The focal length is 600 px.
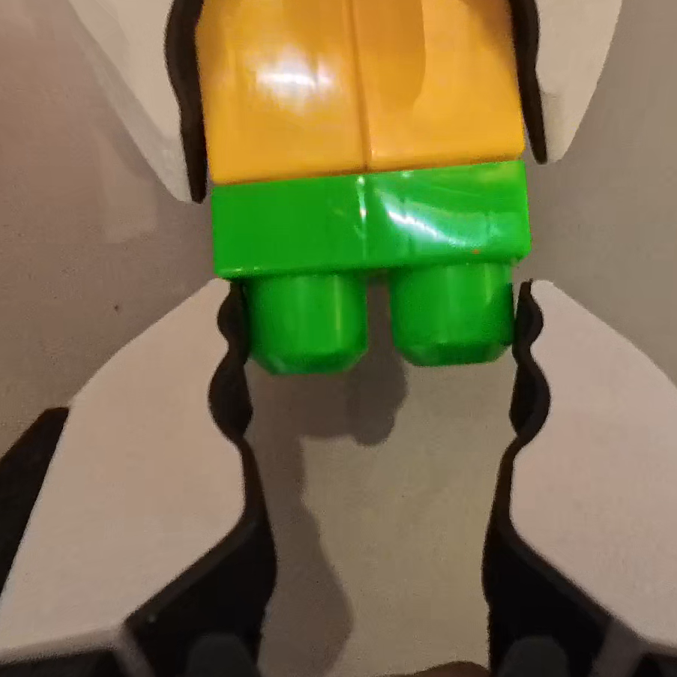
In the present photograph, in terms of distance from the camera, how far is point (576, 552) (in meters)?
0.068

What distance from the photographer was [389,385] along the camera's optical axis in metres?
0.198

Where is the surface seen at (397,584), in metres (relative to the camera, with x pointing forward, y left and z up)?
(0.198, -0.020, -0.081)

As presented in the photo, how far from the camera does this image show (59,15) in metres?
0.188

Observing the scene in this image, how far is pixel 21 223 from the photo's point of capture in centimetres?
18.7

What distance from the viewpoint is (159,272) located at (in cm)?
19.1

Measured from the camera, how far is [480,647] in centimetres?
20.1

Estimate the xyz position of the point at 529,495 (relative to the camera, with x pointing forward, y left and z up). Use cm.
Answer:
(7.5, -2.4, -2.0)

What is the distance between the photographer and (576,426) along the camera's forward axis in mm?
85

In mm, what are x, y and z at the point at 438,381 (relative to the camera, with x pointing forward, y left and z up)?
(200, -34, -14)

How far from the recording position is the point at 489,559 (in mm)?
75

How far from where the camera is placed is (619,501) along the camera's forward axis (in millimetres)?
73
